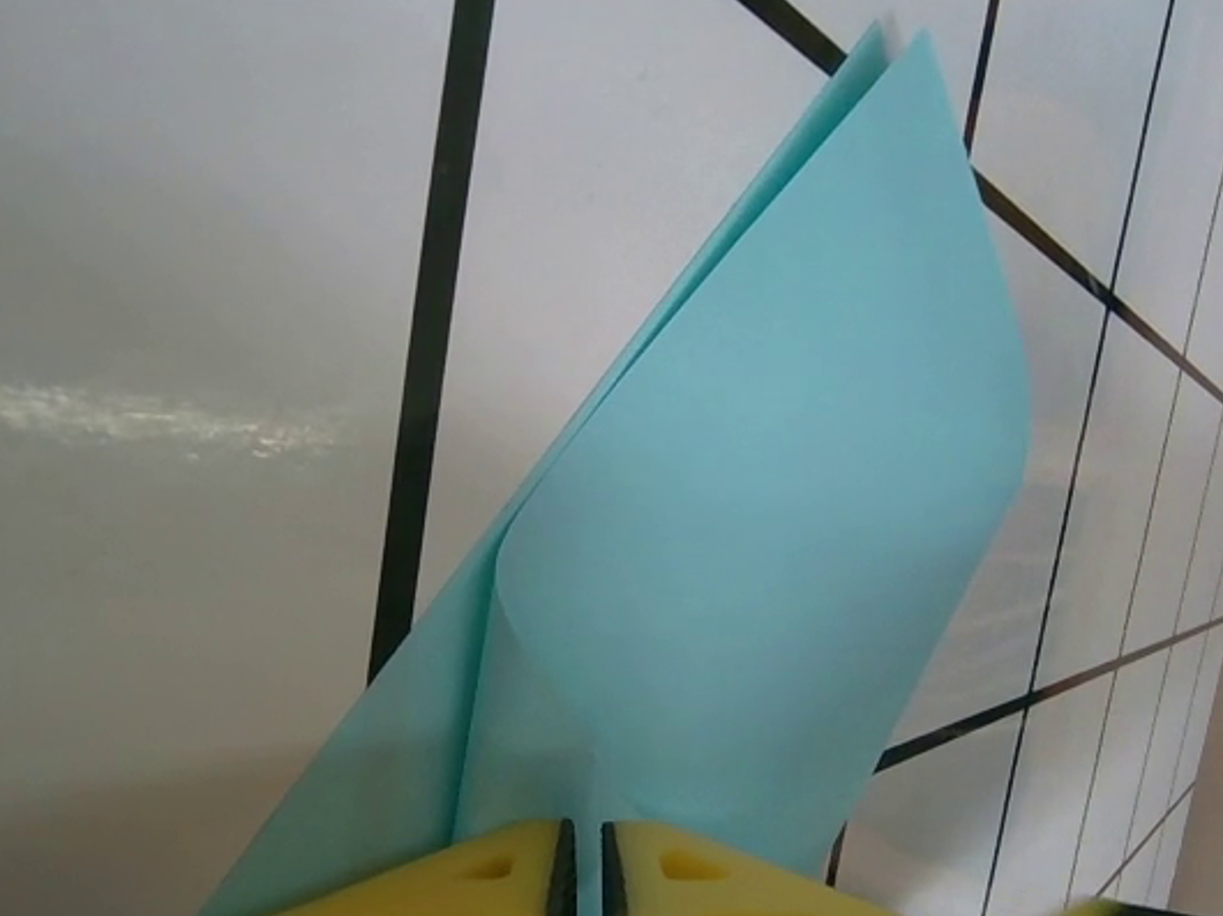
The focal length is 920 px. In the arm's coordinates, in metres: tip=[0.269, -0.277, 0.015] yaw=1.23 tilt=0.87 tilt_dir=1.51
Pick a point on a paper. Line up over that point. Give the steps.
Paper: pixel (700, 614)
Where the gripper would land: (567, 850)
Offset right in the image ≈ 0.027 m
Offset up in the image ≈ 0.018 m
Image right, in the arm's axes = (cos(yaw), sin(yaw)) = (cos(1.23), sin(1.23)) = (0.334, 0.942)
Image up, in the arm's axes = (-sin(yaw), cos(yaw)) = (-0.942, 0.334)
Move = offset right × image right + offset up × image up = 0.027 × (0.334, 0.942) + 0.018 × (-0.942, 0.334) = (-0.008, 0.031) m
New position = tip + move = (0.269, -0.277) + (-0.008, 0.031) = (0.261, -0.246) m
Length of the move = √((-0.008)² + 0.031²) = 0.032 m
Lined up to begin with (within 0.02 m)? 0.032 ≥ 0.02, so no
